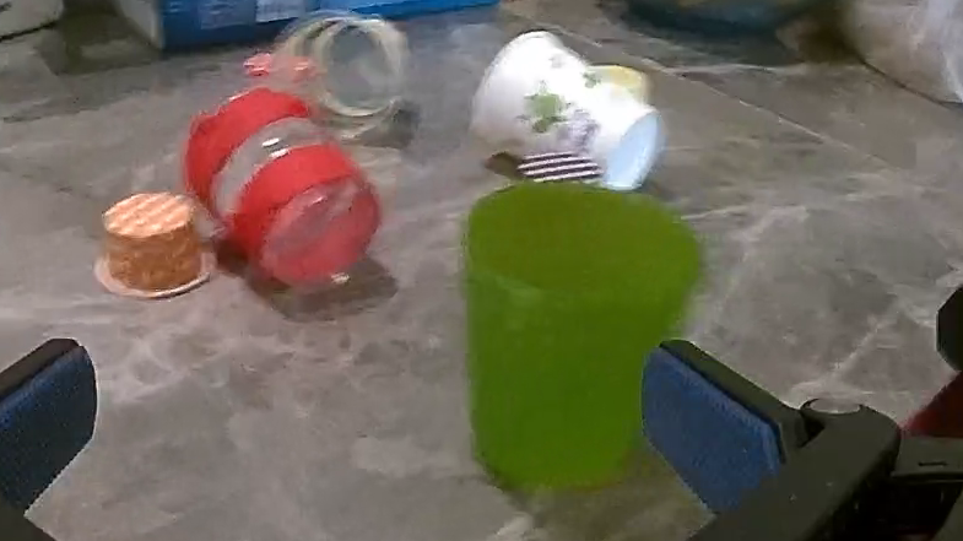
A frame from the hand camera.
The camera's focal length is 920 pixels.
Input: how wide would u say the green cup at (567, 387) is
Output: The green cup at (567, 387): about 6.1 cm.
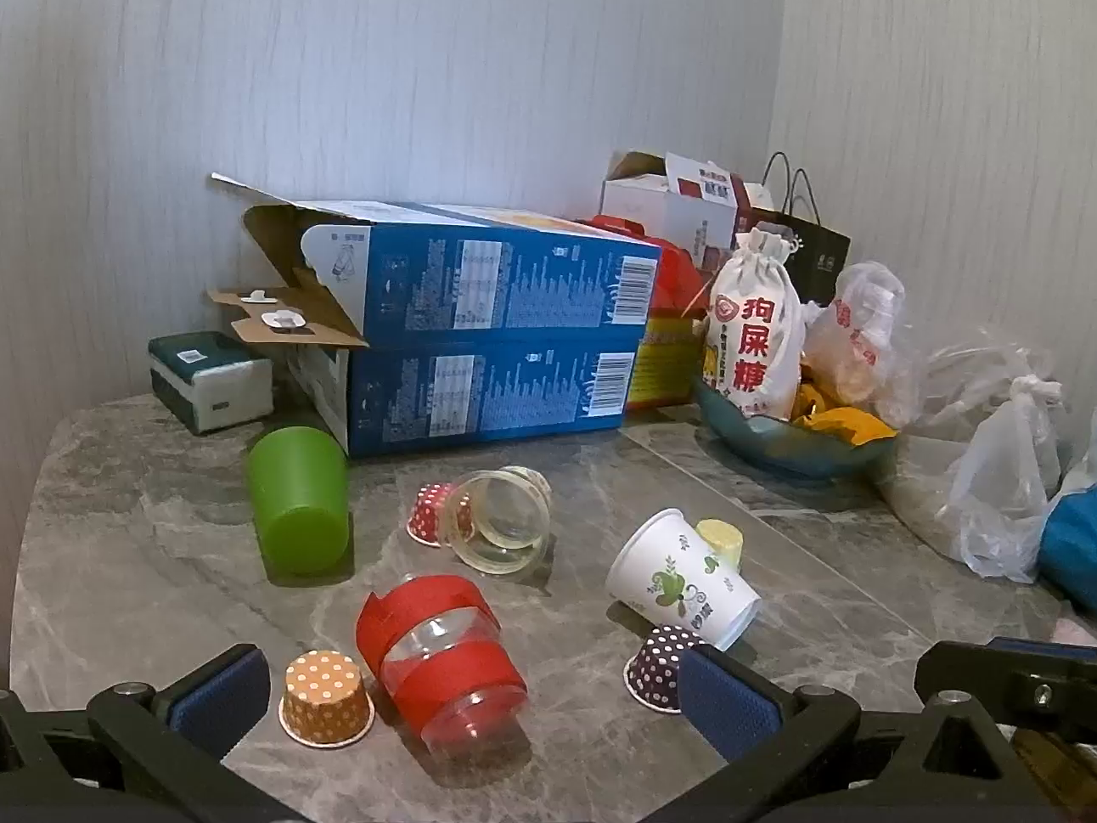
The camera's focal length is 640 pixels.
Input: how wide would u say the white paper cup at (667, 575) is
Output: The white paper cup at (667, 575): about 5.7 cm.
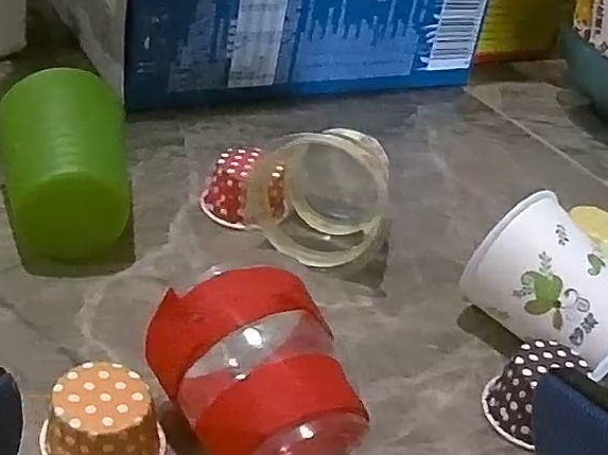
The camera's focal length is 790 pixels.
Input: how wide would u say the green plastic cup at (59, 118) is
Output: The green plastic cup at (59, 118): about 6.2 cm.
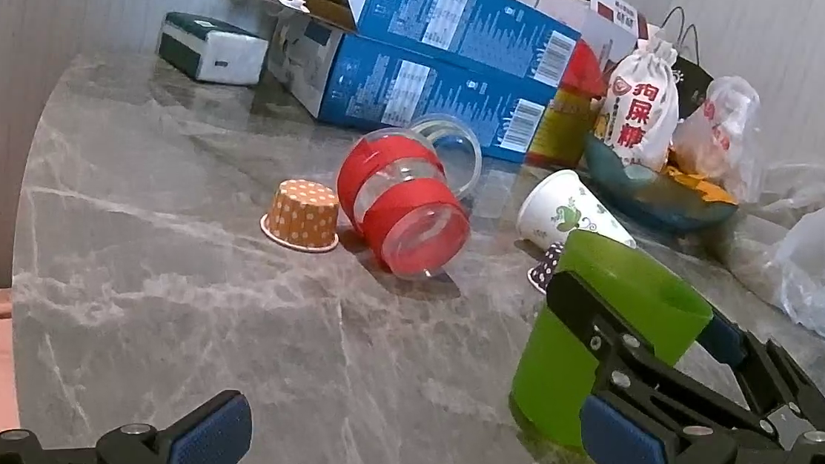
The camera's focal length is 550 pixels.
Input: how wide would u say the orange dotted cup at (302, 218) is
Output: The orange dotted cup at (302, 218): about 4.0 cm.
